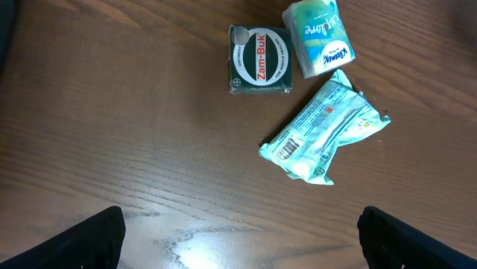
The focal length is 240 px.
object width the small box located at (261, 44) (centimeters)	6
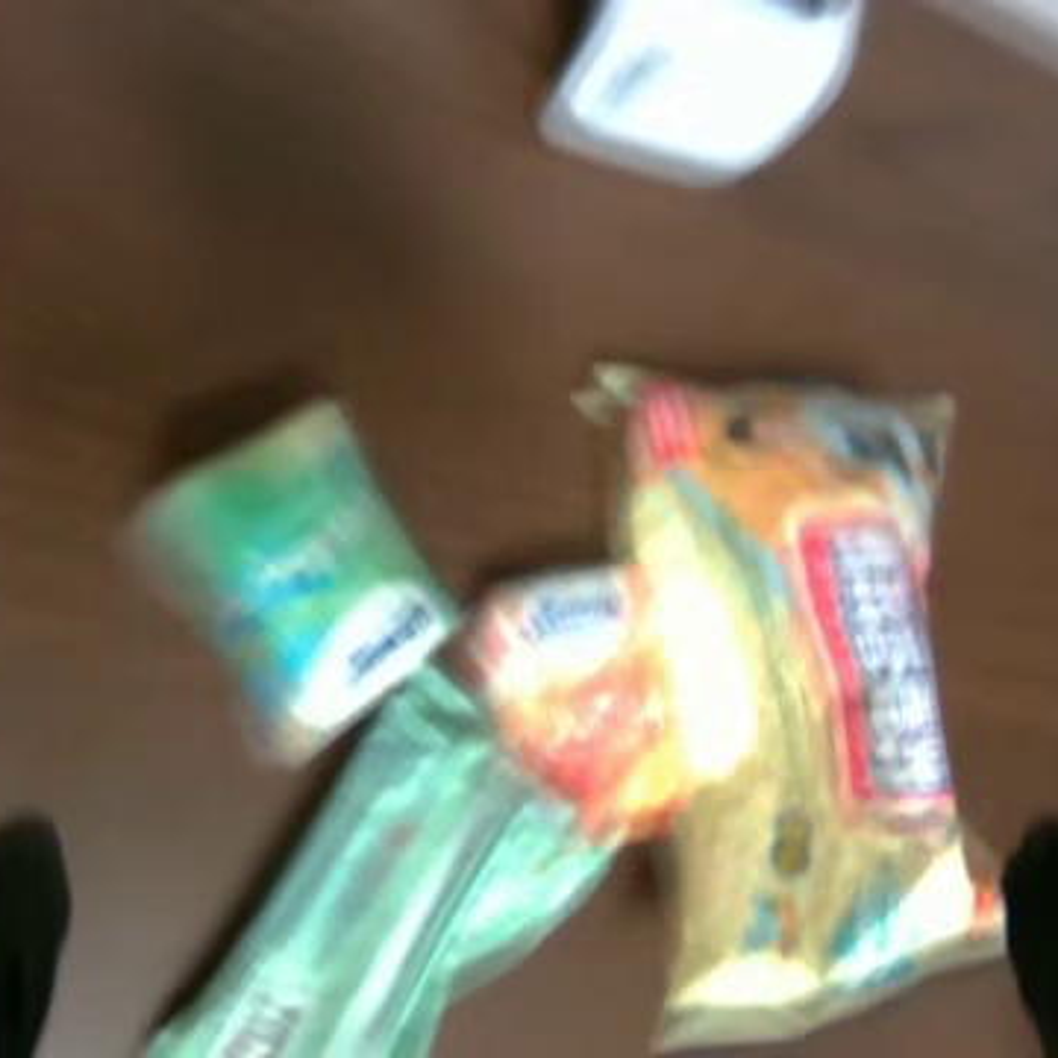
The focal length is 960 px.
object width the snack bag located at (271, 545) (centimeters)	5
